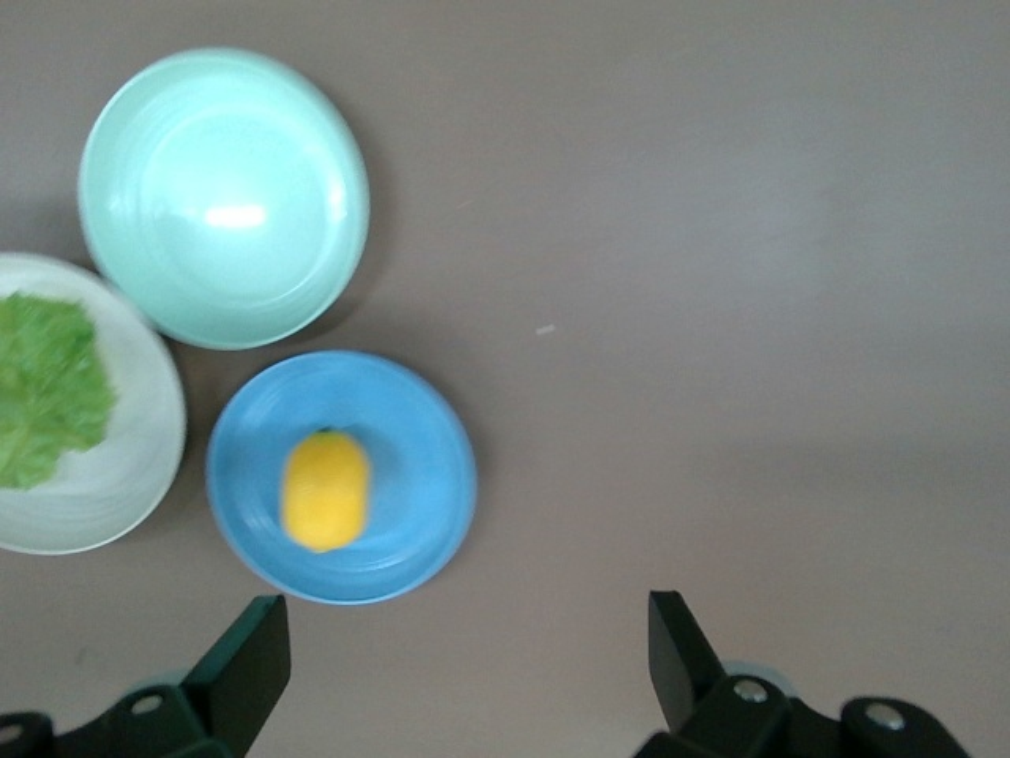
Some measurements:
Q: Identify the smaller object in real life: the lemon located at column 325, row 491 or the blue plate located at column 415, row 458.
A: The lemon.
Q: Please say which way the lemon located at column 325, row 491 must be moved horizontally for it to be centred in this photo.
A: Right.
